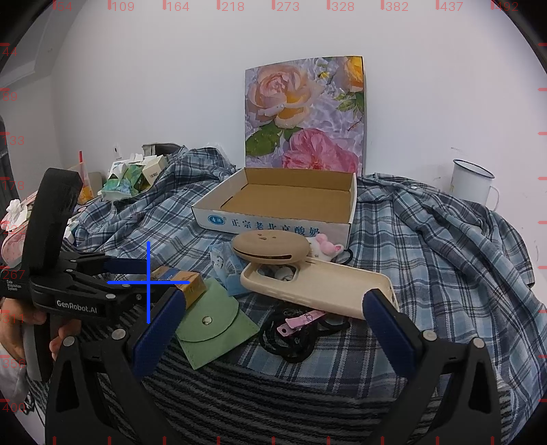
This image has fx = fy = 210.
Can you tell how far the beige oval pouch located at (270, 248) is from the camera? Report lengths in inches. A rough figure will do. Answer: About 8 inches
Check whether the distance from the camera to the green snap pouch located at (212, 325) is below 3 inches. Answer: Nope
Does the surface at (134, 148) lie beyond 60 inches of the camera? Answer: Nope
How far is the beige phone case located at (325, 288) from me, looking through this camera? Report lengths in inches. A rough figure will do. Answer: About 7 inches
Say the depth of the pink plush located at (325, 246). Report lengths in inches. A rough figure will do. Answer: About 9 inches
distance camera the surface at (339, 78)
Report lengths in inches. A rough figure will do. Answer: About 14 inches
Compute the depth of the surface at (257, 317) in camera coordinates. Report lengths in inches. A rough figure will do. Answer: About 7 inches
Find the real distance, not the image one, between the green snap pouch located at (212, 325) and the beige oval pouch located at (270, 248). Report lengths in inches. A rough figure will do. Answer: About 4 inches
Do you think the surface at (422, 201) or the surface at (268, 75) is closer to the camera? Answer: The surface at (422, 201)
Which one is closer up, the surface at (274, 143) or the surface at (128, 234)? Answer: The surface at (128, 234)
